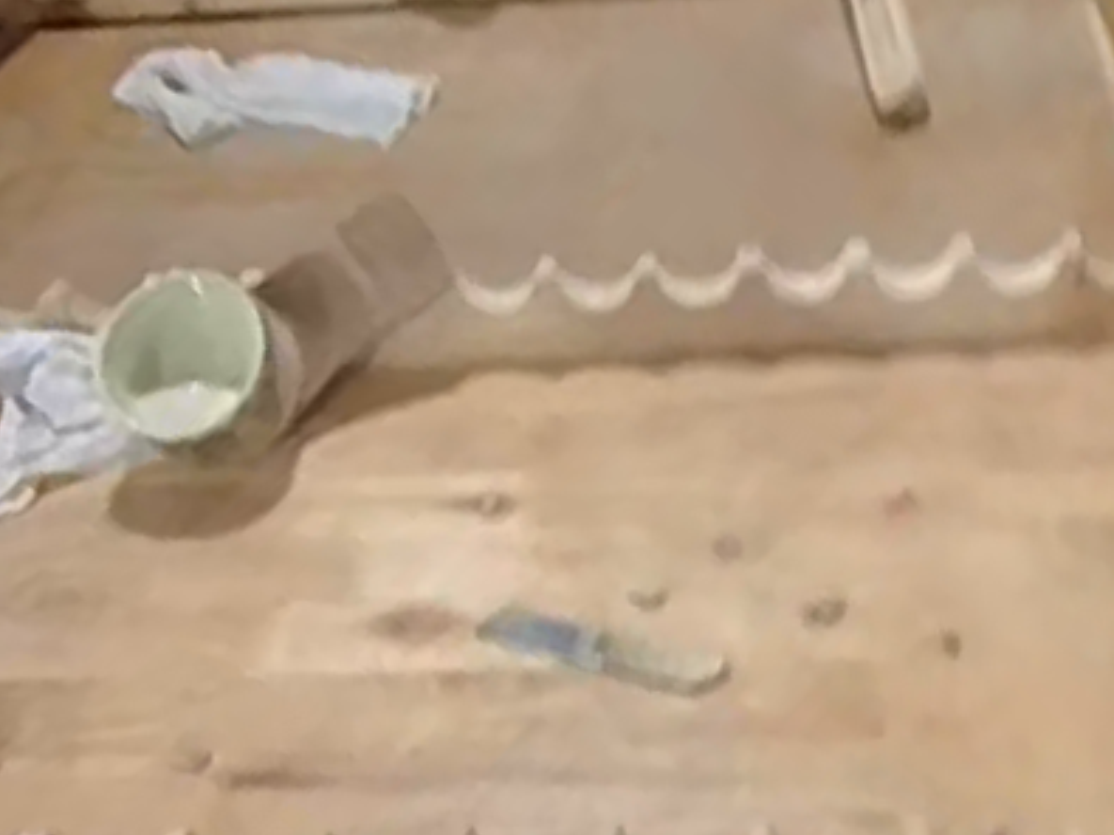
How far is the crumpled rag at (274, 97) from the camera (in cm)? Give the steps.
Opposite edges: (112, 95), (434, 95)
Real size across the line of sight ≈ 21.4 cm
Apparent size = 434 − 112 = 322 px
Focal length ≈ 1680 px
Distance from the camera = focal length × real size / apparent size = 1680 × 21.4 / 322 = 111.7 cm
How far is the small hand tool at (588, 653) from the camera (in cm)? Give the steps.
Opposite edges: (480, 623), (726, 683)
Real size across the line of sight ≈ 10.3 cm
Apparent size = √((726 − 480)² + (683 − 623)²) = 253 px
Distance from the camera = focal length × real size / apparent size = 1680 × 10.3 / 253 = 68.4 cm
